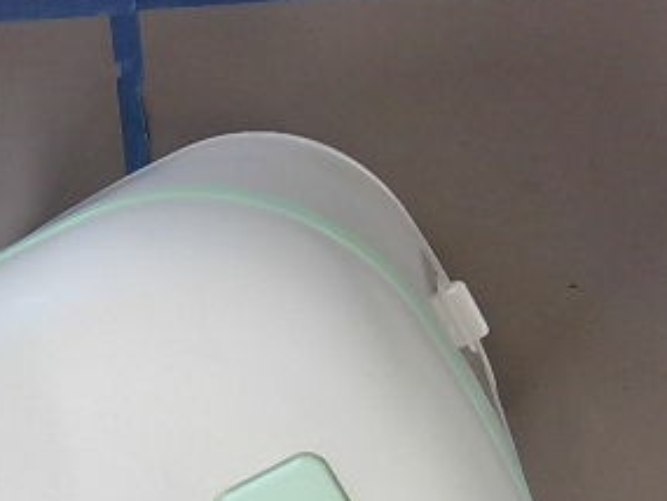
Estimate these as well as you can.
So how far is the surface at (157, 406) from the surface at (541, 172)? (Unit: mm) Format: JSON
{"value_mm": 205}
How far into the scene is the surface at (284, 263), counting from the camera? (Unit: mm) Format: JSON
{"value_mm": 214}
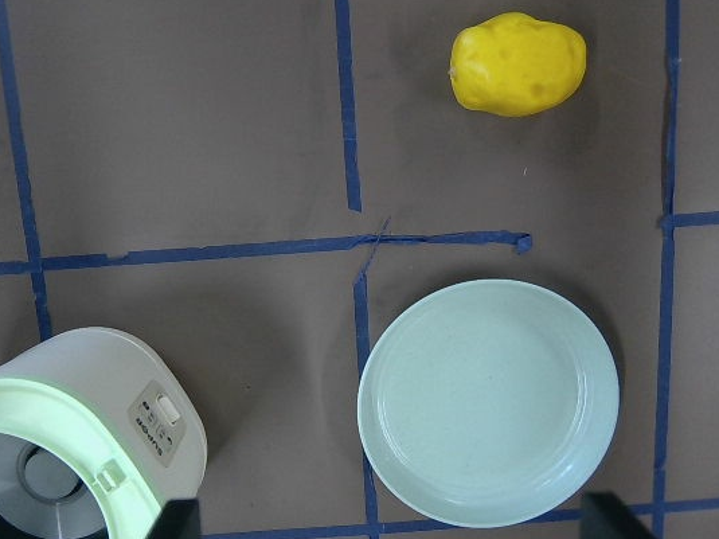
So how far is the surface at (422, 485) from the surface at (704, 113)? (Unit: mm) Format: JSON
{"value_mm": 353}
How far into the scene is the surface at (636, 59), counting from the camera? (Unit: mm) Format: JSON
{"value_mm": 456}
